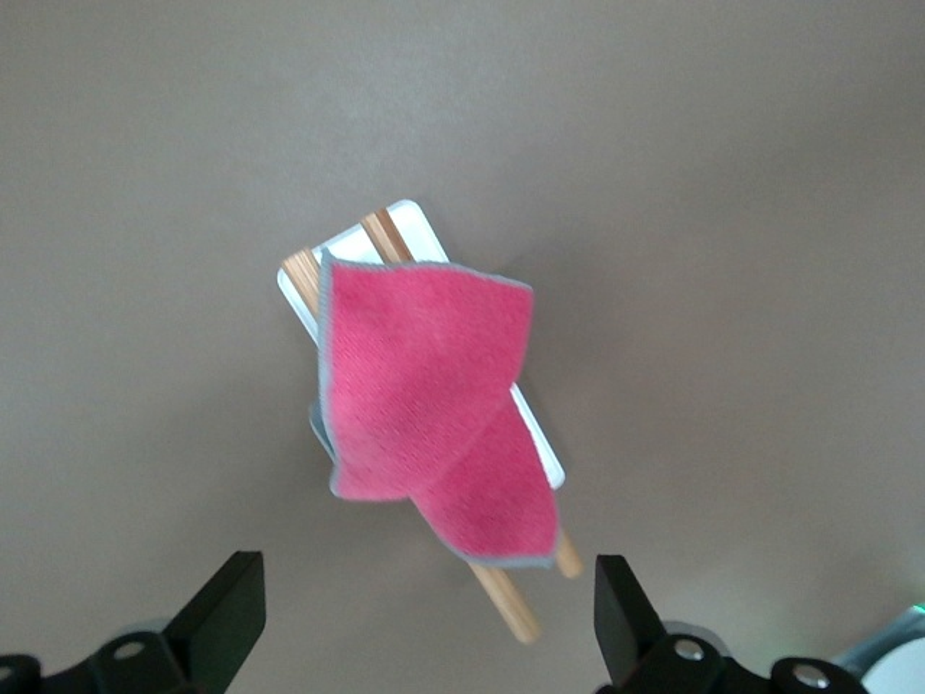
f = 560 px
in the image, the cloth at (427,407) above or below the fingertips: Above
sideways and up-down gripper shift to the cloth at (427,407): Left 0 inches / up 1 inch
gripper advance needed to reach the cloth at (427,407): 4 inches
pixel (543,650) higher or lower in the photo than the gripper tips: Lower
